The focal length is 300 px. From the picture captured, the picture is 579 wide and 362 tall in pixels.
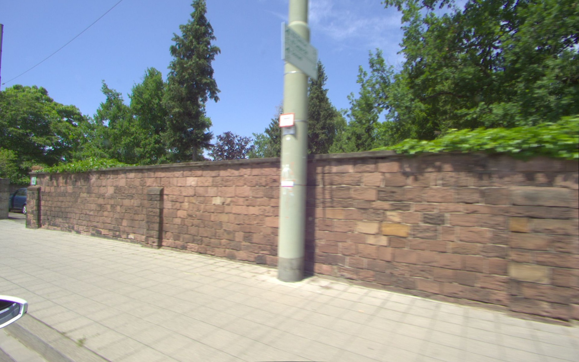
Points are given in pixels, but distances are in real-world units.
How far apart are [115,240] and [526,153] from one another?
29.7 ft

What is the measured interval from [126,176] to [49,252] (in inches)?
96.0

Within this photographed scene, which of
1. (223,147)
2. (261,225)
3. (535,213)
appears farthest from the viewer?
(223,147)

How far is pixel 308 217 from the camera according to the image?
500 centimetres

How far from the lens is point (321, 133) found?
27938 millimetres

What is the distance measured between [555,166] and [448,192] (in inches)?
43.6

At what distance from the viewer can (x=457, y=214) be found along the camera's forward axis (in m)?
3.82

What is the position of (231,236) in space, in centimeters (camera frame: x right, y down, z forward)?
(-118, 96, 592)

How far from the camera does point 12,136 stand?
33.6 metres

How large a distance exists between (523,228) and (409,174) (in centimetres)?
140

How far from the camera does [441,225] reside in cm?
391

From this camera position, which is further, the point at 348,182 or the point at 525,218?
the point at 348,182

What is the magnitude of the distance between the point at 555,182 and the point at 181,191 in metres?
6.52

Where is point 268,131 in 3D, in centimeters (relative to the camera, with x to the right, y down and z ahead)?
(-179, -444, 2482)

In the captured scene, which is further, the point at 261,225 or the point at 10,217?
the point at 10,217

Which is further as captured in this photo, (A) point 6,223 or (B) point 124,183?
(A) point 6,223

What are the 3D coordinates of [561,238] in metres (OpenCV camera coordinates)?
(2.94, 0.54, 3.20)

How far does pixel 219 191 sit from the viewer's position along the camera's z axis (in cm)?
616

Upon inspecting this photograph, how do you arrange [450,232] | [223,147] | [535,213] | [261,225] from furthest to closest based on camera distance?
1. [223,147]
2. [261,225]
3. [450,232]
4. [535,213]

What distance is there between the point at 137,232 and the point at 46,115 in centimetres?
3877

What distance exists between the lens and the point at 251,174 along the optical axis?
226 inches

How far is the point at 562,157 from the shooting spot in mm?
3285

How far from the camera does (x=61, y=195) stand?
33.8ft
